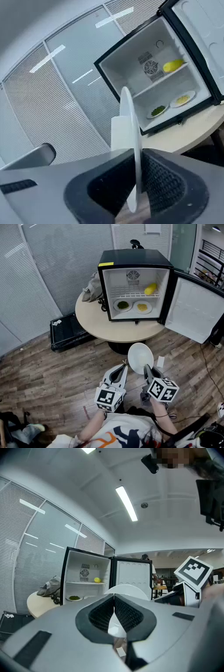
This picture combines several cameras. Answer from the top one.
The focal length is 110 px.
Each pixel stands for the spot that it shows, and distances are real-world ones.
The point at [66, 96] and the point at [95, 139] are 30 inches apart.
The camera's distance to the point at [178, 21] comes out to 11 inches.
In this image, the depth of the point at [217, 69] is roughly 11 inches.
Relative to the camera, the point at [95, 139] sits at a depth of 68 inches.
